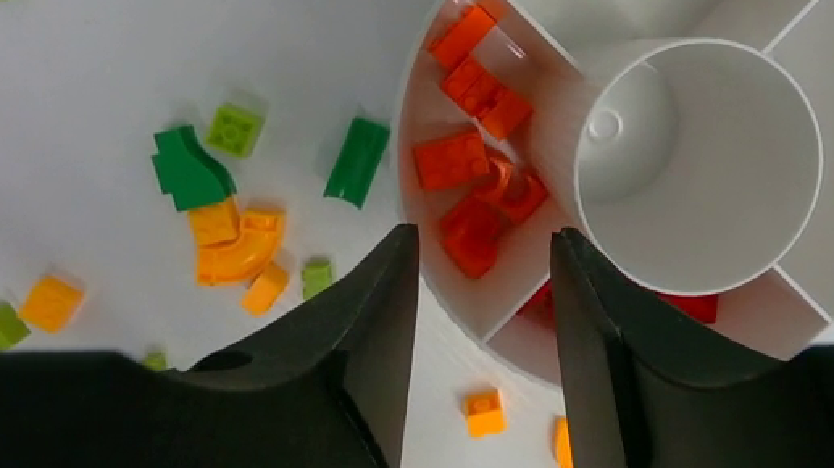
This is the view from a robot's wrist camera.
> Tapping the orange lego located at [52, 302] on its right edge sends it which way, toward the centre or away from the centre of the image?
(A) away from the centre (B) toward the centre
A
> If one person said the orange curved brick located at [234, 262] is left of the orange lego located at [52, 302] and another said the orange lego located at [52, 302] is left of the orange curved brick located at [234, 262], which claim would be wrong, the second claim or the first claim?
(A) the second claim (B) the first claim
B
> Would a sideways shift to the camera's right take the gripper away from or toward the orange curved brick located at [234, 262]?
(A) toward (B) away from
B
